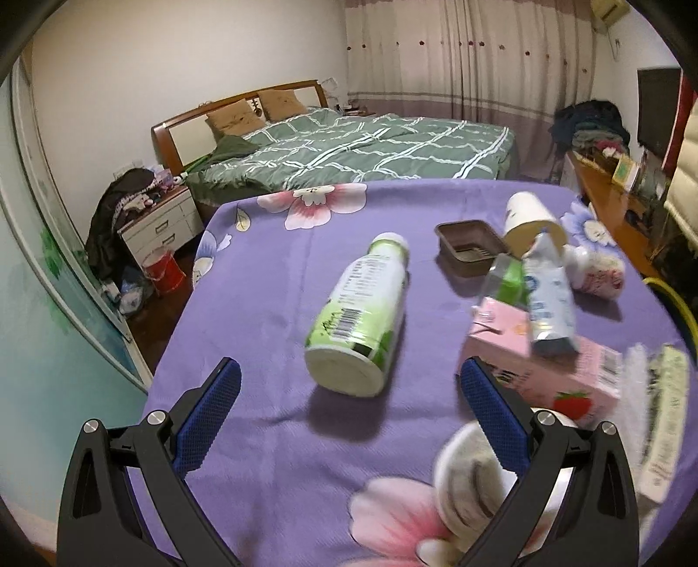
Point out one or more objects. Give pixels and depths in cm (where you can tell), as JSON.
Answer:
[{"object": "purple flowered table", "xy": [262, 271], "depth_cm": 30.0}, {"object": "bed", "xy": [371, 144], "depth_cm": 129.3}, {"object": "blue-and-white pouch", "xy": [548, 297], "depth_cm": 14.1}, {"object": "pink strawberry milk carton", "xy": [545, 371], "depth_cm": 12.4}, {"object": "small pink-labelled bottle", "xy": [596, 273]}, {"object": "white round tub", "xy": [469, 476], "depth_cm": 12.5}]

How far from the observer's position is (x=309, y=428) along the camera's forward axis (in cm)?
16.5

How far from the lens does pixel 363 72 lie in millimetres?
2590

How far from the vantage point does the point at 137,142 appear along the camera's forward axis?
1364mm

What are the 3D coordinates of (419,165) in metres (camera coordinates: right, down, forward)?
(0.289, -0.481, 0.953)

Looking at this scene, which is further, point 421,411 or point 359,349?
point 421,411

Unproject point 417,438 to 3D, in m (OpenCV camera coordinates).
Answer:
(0.047, 0.099, 0.152)

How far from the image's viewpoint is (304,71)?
2265 mm

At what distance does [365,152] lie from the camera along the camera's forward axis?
116.7 centimetres

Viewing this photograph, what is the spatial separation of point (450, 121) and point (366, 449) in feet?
7.674

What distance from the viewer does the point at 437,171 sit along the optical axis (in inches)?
34.83

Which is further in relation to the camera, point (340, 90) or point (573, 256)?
point (340, 90)

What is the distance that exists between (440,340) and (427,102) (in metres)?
3.259

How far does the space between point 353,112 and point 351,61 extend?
0.791 m

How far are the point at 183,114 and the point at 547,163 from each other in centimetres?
346.5

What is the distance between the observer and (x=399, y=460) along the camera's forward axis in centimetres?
14.2

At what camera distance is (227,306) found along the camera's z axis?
0.263 meters

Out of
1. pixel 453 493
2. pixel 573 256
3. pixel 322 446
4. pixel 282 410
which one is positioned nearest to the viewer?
pixel 453 493
